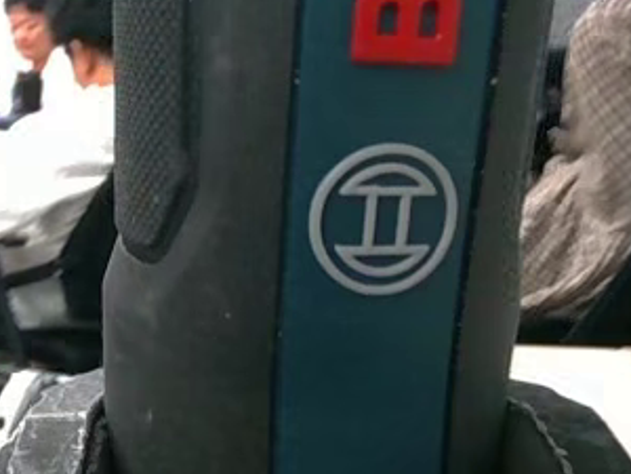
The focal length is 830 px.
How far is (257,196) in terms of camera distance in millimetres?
62

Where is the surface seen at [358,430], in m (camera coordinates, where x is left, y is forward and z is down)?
(-0.003, 0.067, 0.016)

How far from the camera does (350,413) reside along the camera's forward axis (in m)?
0.067

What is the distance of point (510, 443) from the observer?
0.259ft

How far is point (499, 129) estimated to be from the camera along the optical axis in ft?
0.213

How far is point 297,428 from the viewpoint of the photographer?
0.218ft

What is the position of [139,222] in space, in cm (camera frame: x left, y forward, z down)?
(1.4, 6.7, -0.1)

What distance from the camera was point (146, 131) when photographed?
2.55 inches

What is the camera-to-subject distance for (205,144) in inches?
2.45

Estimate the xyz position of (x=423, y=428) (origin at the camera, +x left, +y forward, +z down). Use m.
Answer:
(-0.009, 0.069, 0.016)

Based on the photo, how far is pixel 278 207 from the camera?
0.062m

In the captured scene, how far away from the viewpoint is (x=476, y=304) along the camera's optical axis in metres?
0.068

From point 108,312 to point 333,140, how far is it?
27 millimetres

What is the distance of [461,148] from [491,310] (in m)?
0.014
